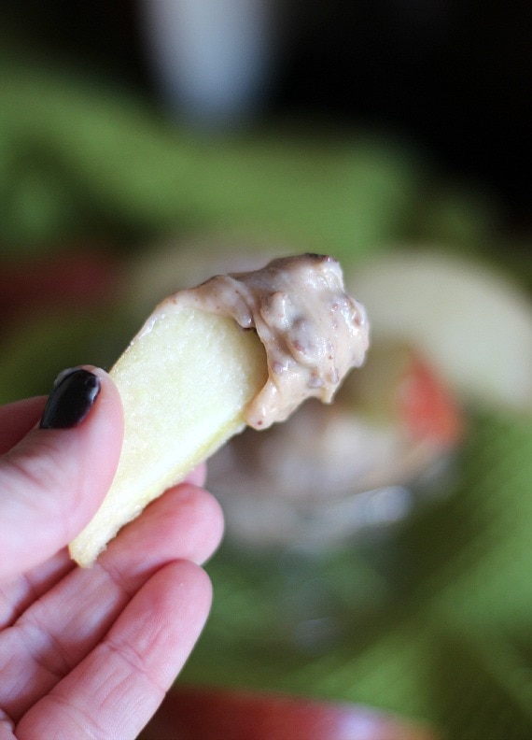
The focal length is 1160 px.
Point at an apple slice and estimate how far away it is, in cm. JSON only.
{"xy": [224, 376], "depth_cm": 22.3}
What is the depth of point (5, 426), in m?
0.236
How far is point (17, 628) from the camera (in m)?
0.236
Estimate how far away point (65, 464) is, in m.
0.204
